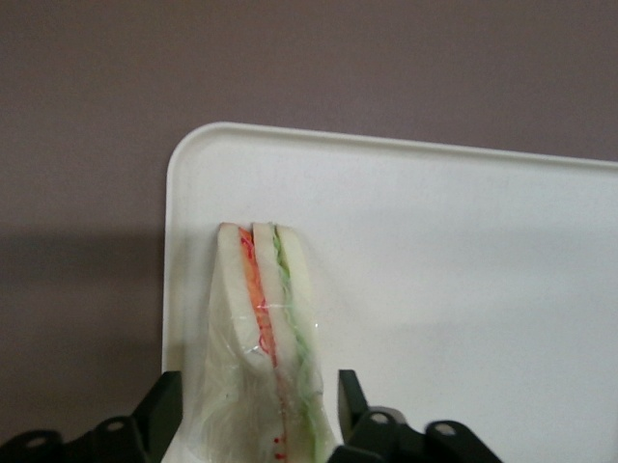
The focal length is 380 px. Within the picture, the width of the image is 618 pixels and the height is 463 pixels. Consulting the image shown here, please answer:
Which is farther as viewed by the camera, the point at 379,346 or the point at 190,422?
the point at 379,346

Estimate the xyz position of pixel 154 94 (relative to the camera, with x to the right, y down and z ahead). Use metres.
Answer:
(-0.096, -0.087, 0.227)

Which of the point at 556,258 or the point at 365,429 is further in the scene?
the point at 556,258

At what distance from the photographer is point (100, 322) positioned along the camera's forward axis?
229mm

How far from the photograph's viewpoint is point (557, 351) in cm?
29.6

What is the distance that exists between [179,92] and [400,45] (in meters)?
0.150

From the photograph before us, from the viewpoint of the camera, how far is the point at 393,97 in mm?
256

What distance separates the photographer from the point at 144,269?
0.232 meters

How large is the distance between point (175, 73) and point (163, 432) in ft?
0.649

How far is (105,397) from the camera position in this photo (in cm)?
23.3

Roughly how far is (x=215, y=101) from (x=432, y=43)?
15.4 centimetres

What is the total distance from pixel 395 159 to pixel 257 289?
0.436 feet

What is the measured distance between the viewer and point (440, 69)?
26.2 cm

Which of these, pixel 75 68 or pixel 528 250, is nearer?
pixel 75 68

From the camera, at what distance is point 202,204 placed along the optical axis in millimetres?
234

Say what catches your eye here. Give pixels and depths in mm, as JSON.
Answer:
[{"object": "sandwich", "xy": [266, 339], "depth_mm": 183}]

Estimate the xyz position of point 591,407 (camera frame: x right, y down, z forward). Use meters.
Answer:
(0.229, 0.140, 0.306)

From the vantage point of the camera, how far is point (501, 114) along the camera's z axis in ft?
0.896
